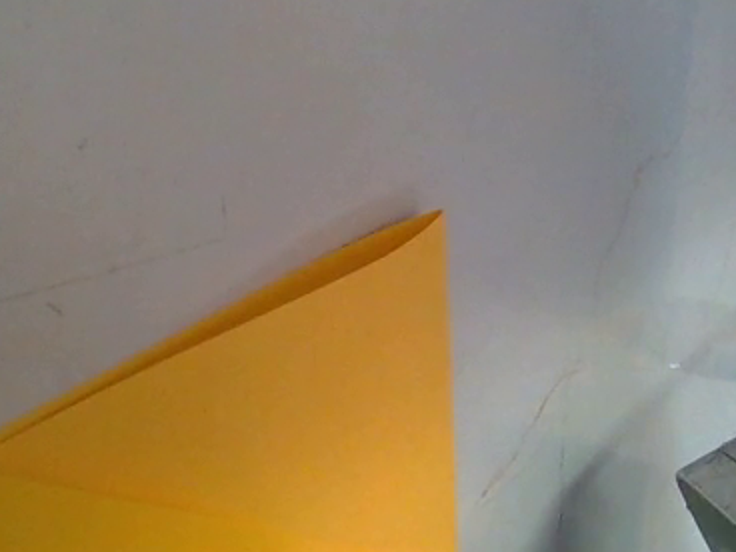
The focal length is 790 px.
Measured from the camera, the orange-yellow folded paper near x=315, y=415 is 0.092 meters away.
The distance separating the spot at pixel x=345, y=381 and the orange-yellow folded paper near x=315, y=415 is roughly 0.007 meters.
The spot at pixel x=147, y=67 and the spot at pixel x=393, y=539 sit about 0.074 meters from each other.
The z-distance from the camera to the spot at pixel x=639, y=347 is 0.200 meters.
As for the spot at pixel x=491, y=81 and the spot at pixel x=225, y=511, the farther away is the spot at pixel x=491, y=81.
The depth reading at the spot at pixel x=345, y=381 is 0.097 meters.
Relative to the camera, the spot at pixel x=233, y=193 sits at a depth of 0.078 meters.
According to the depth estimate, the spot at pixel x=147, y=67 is 0.068 meters from the camera.
